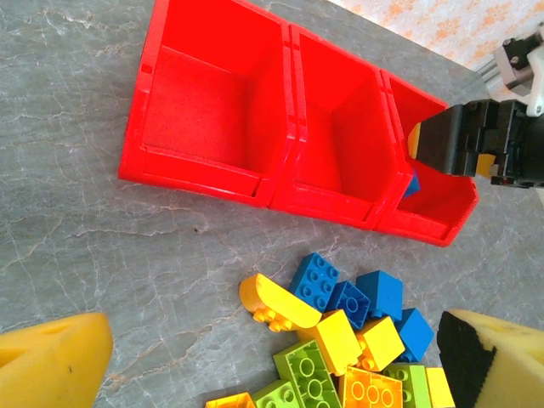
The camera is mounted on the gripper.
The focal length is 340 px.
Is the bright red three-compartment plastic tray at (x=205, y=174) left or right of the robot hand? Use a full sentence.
Aligning the TCP with the bright red three-compartment plastic tray at (x=205, y=174) requires a shift to the left.

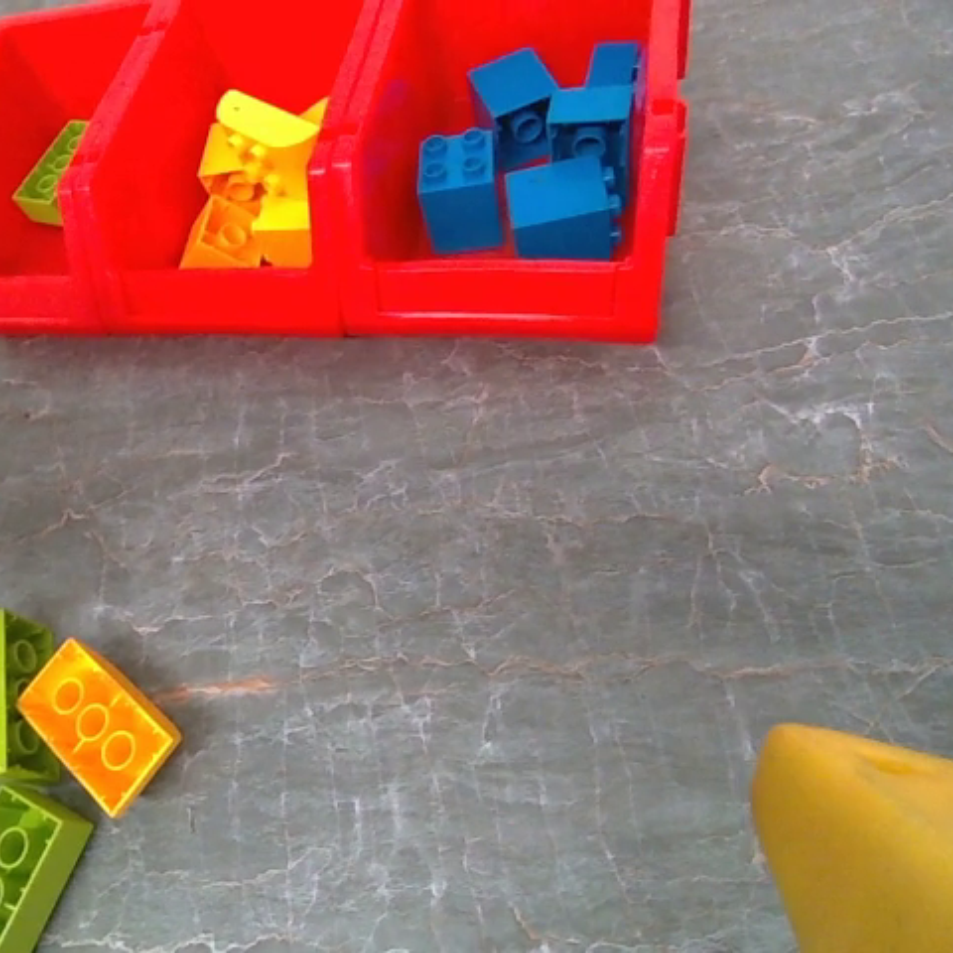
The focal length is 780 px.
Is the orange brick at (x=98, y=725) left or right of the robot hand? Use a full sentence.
Aligning the TCP with the orange brick at (x=98, y=725) requires a shift to the left.

